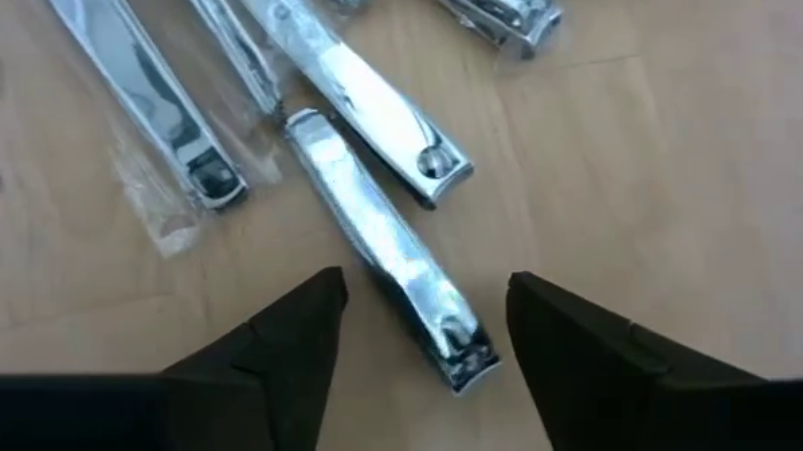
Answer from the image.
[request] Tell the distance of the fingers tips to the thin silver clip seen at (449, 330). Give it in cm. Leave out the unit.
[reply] 1.6
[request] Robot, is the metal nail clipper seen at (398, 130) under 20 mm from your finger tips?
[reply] no
